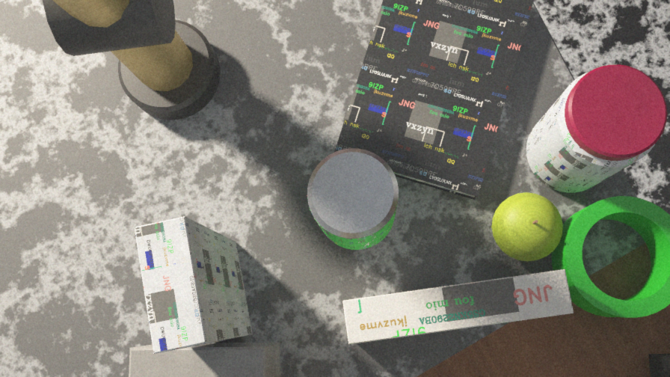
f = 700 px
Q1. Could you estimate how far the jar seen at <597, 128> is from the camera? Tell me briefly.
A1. Roughly 52.3 centimetres from the viewpoint.

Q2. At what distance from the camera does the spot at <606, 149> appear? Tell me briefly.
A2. 52.0 centimetres or so.

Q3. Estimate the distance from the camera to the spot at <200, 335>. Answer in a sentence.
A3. It's 47.5 centimetres away.

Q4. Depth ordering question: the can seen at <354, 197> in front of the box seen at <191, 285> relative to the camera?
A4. Nope

